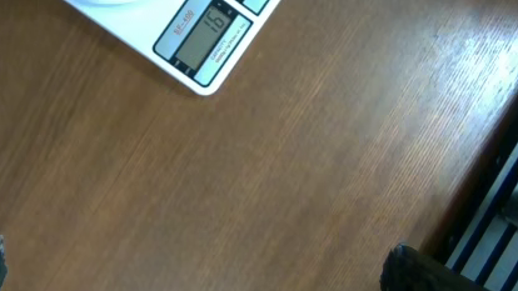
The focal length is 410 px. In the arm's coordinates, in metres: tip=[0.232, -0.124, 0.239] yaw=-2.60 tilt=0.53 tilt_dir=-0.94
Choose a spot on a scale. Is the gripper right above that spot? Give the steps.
Scale: pixel (187, 5)
Where the gripper would land: (214, 180)
Error right in the picture ≈ -0.022 m
Error up in the picture ≈ 0.143 m
Picture right, in the arm's axes = (cos(yaw), sin(yaw)) = (cos(-2.60), sin(-2.60)) = (-0.857, -0.516)
Picture up, in the arm's axes = (-sin(yaw), cos(yaw)) = (0.516, -0.857)
Move = error right × picture right + error up × picture up = -0.022 × (-0.857, -0.516) + 0.143 × (0.516, -0.857) = (0.093, -0.111) m
New position = tip + move = (0.232, -0.124) + (0.093, -0.111) = (0.325, -0.235) m
Length of the move = √(0.093² + (-0.111)²) = 0.145 m
Lined up (within 0.02 m)? 0.145 ≥ 0.02, so no
